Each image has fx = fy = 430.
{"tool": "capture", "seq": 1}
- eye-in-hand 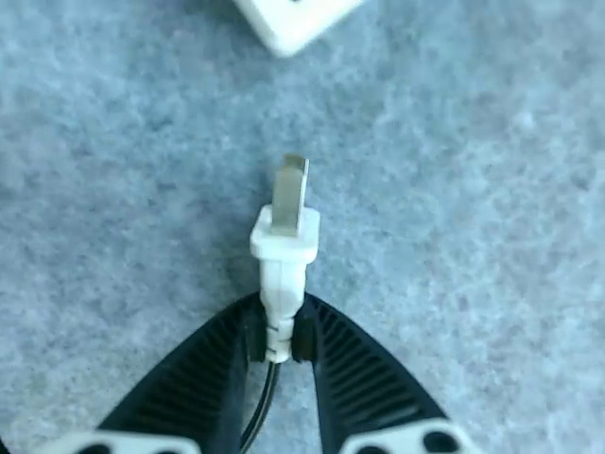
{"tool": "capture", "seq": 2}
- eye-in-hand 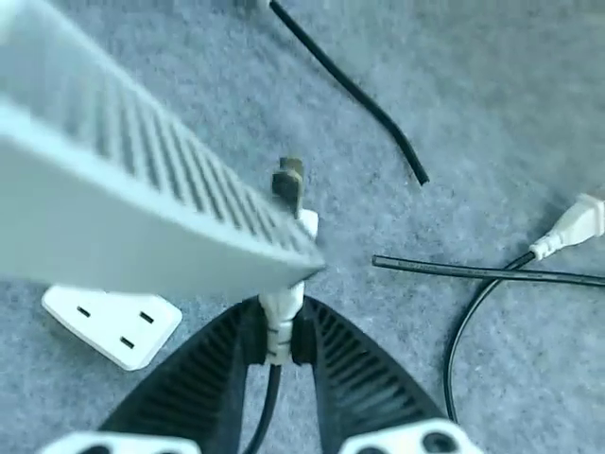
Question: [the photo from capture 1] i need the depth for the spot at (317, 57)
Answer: 9.7 cm

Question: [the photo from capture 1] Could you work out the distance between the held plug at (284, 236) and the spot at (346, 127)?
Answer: 3.1 cm

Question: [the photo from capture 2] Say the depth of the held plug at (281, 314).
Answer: 11.9 cm

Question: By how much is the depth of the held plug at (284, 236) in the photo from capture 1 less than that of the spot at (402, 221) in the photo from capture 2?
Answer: 11.7 cm

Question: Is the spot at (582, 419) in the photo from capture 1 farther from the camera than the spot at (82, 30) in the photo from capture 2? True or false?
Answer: False

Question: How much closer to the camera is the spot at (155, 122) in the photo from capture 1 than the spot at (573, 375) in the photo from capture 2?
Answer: 10.4 cm

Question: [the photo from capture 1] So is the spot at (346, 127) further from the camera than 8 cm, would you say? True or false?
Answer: True

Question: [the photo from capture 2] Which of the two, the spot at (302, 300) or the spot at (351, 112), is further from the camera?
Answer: The spot at (351, 112)

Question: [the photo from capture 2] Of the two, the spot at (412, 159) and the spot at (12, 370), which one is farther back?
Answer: The spot at (412, 159)

